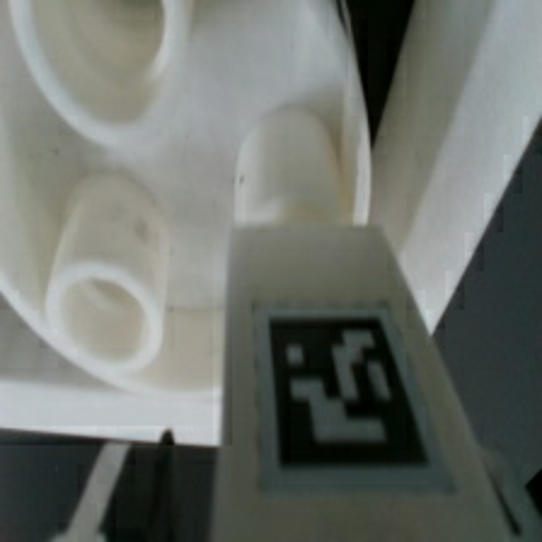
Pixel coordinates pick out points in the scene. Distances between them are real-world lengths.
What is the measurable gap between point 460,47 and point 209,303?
9.9 centimetres

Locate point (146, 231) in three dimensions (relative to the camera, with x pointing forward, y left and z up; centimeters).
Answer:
(11.7, 3.9, 0.6)

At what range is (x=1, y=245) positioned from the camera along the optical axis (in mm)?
103

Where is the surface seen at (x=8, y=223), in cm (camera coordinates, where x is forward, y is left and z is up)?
(10.5, 7.3, 0.7)

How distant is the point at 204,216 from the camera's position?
0.128 m

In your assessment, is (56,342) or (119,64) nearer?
(119,64)

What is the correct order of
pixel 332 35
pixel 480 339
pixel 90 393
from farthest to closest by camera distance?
pixel 480 339, pixel 90 393, pixel 332 35

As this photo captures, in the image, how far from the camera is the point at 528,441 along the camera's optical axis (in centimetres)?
23.6

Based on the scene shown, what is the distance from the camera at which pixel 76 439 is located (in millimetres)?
212

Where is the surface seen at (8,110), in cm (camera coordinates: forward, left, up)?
(10.3, 7.2, 2.4)

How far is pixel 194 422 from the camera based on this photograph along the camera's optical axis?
149mm

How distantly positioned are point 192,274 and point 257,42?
0.194 ft

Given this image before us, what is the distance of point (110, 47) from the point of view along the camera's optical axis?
0.300 ft

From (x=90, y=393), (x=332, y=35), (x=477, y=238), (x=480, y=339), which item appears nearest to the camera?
(x=332, y=35)

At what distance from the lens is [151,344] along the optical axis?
0.406 ft

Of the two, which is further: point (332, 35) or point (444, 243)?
point (444, 243)

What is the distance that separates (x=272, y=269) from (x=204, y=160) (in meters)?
0.045

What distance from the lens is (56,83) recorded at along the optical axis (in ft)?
0.264

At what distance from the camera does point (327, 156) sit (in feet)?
0.358

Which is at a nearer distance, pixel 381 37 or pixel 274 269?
pixel 274 269

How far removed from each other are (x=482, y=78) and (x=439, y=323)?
0.106m

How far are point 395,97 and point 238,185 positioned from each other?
0.158 feet

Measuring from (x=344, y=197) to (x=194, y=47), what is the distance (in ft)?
0.154
